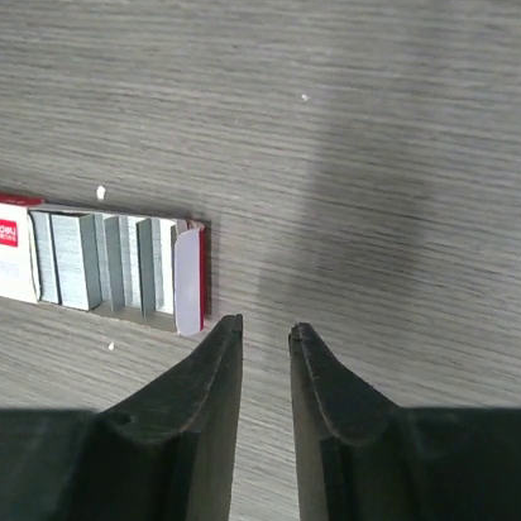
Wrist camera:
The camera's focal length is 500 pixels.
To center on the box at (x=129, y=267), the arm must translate left.
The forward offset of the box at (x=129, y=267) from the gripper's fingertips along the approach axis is 34 millimetres.
